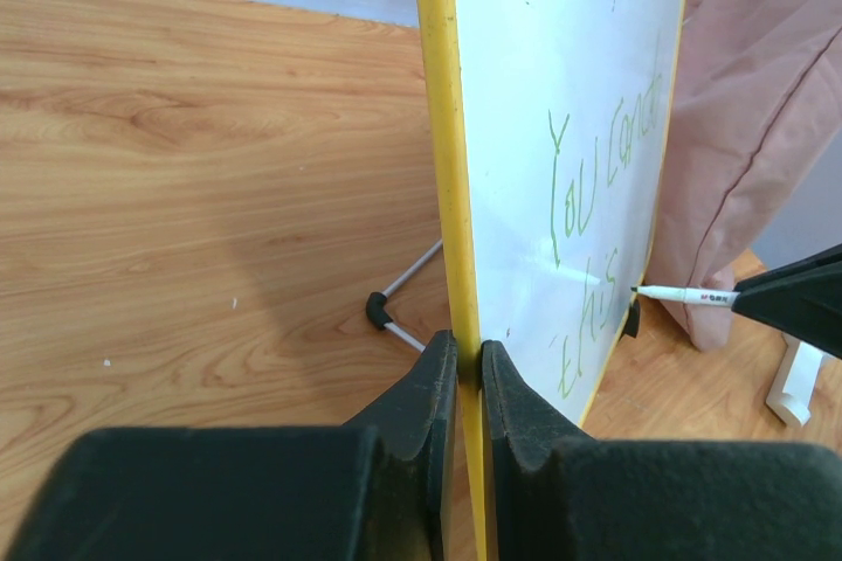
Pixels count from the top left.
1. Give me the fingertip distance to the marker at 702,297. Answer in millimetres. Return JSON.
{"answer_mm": 221}
